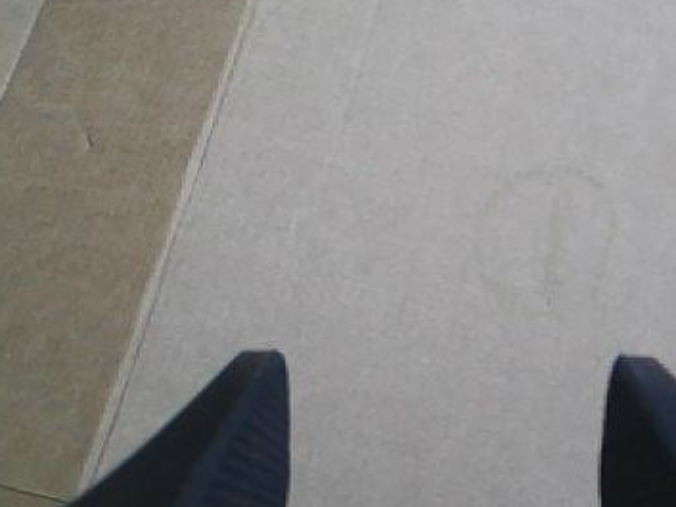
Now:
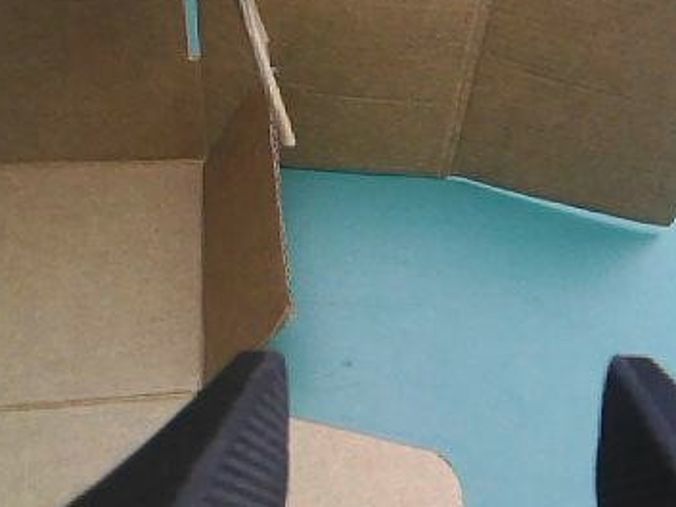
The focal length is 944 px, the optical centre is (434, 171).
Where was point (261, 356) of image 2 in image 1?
on the gripper
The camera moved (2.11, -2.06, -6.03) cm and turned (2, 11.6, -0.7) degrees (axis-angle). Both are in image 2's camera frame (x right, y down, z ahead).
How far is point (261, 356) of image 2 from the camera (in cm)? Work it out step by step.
In image 1: it moves with the camera, so can't triangulate
Depth by eye ~ 11.6 cm
